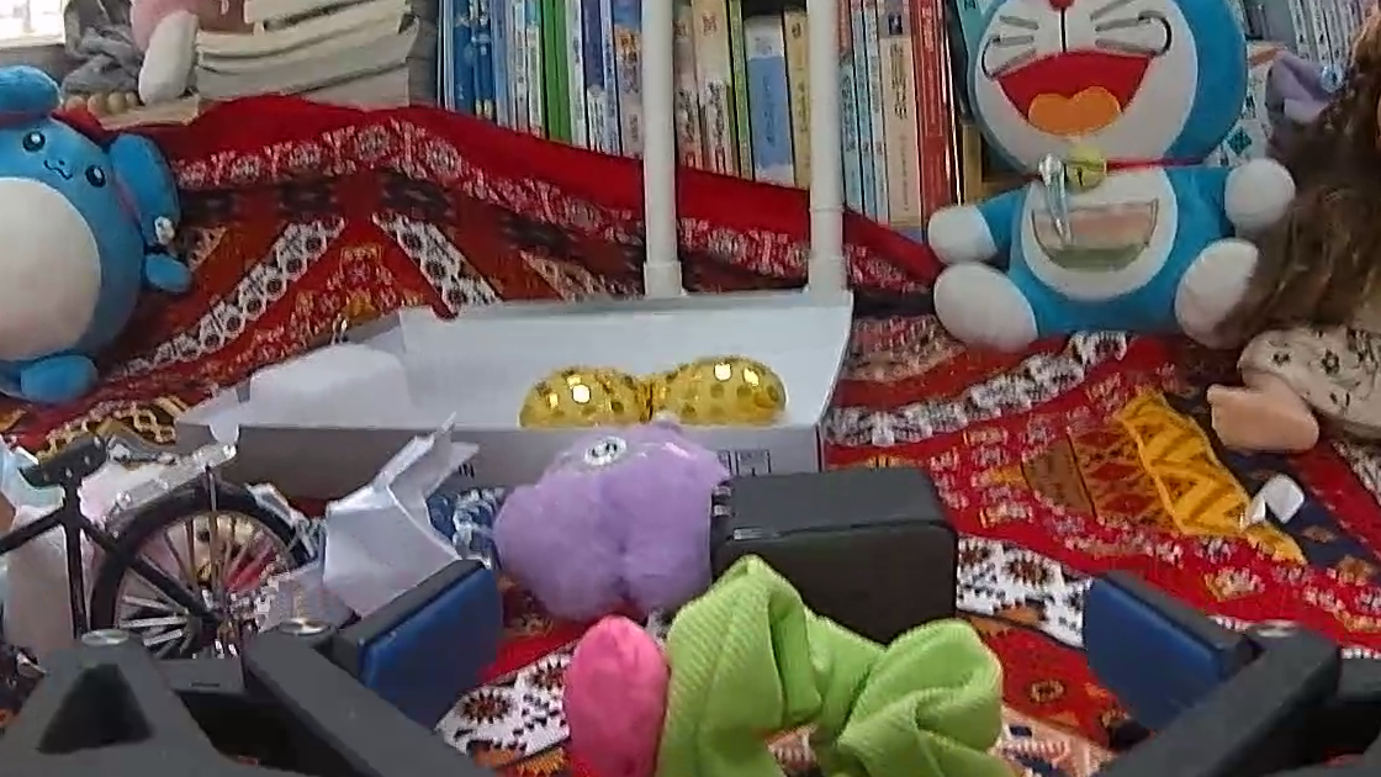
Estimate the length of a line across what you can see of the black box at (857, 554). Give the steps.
Real size ≈ 6.7 cm
Opposite edges: (710, 554), (957, 554)
Size in the image = 957 − 710 = 247 px
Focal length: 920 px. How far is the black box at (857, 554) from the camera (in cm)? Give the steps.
Distance = focal length × real size ÷ size in the image = 920 × 6.7 ÷ 247 = 25.0 cm
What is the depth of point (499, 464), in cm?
33.2
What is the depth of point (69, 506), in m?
0.165
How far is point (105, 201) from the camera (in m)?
0.516
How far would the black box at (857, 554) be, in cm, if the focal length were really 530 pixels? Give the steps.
Distance = focal length × real size ÷ size in the image = 530 × 6.7 ÷ 247 = 14.4 cm
